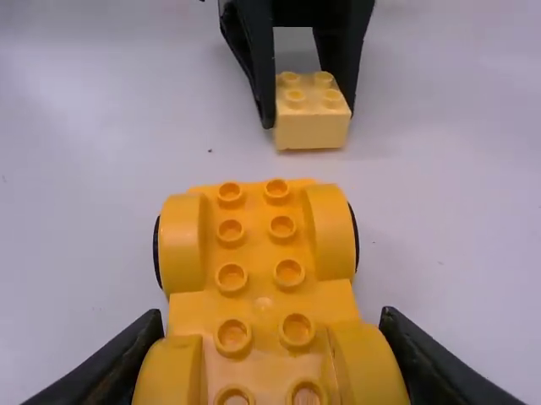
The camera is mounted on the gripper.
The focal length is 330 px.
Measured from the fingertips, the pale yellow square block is 9.4 cm away.
